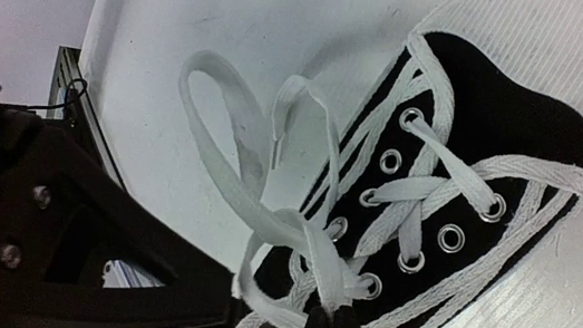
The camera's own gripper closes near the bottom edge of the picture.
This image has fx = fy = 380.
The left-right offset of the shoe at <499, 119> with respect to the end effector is 5 centimetres to the right.
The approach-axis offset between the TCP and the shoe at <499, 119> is 4 centimetres.
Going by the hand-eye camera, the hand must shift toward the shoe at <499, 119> up.
